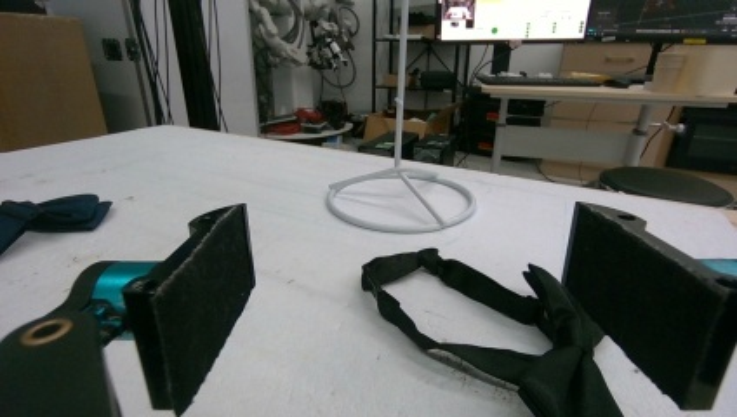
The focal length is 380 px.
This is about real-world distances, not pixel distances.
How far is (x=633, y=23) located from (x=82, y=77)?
7.735 feet

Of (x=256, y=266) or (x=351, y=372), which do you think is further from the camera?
(x=256, y=266)

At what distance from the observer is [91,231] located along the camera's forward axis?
0.292 meters

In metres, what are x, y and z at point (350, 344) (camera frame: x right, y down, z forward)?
(-0.009, 0.067, 0.186)

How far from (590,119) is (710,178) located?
2.289 ft

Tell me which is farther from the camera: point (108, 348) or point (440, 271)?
point (440, 271)

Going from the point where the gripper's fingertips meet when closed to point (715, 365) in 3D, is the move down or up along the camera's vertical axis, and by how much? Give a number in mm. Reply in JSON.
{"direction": "down", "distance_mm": 18}

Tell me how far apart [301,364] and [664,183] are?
125.6cm

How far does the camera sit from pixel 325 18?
3183mm

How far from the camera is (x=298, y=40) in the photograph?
115.20 inches

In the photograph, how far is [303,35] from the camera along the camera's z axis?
2989 mm

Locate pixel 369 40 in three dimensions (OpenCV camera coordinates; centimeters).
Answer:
(1.0, -150.0, 335.7)

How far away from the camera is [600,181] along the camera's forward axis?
1120 millimetres

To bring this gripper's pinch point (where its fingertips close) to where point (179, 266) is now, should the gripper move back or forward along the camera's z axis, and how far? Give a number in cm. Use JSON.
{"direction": "back", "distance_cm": 4.8}

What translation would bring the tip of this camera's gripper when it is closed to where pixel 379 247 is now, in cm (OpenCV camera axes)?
(-0.1, 2.0, 16.3)

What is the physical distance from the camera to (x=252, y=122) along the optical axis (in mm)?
2717

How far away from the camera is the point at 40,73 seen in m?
1.559

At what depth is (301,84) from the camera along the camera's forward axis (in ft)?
10.197

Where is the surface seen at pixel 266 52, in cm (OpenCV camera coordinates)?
(-76.9, -118.2, 284.9)

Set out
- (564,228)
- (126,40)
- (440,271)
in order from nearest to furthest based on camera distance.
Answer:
(440,271) → (564,228) → (126,40)

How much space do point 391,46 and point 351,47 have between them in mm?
348

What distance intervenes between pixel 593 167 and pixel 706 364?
266.2 cm

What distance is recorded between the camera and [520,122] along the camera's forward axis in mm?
2502

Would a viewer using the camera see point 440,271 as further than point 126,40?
No

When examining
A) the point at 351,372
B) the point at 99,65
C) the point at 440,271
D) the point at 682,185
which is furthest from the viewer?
the point at 99,65

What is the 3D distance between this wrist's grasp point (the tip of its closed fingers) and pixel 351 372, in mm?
89

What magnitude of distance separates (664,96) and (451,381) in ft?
4.776
